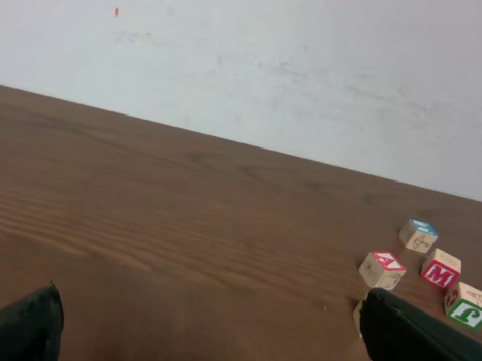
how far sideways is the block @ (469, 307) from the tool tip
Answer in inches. Right by 10.2 inches.
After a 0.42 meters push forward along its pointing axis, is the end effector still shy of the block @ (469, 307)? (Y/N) N.
